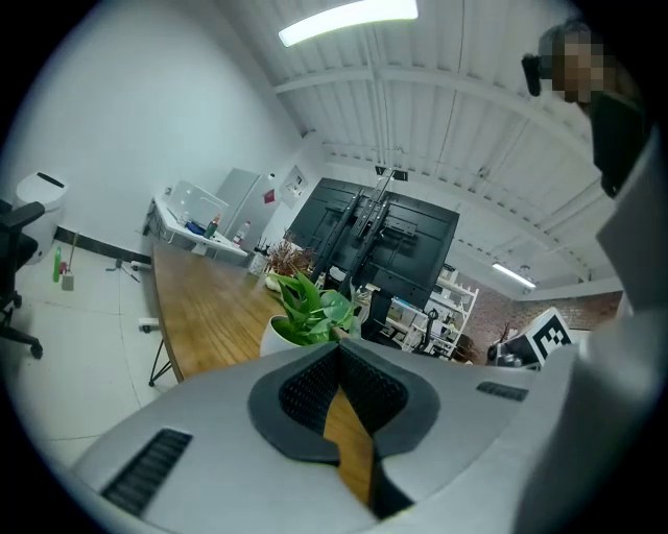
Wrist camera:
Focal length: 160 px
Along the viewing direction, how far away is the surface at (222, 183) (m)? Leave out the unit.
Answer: 1.47
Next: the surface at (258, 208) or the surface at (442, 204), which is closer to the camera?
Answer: surface at (258, 208)
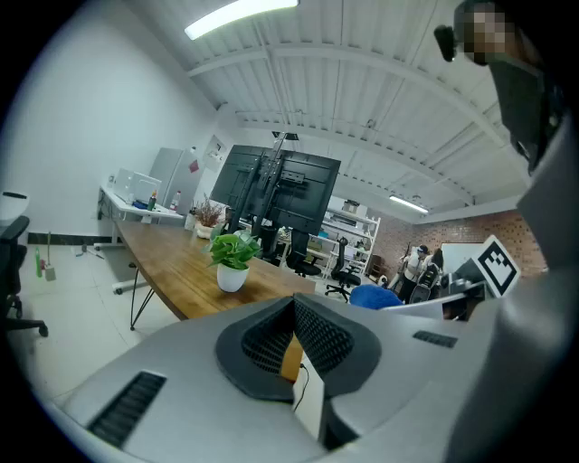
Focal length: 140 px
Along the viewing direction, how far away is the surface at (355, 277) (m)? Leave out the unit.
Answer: 2.34
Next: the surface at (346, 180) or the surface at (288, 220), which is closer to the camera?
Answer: surface at (288, 220)
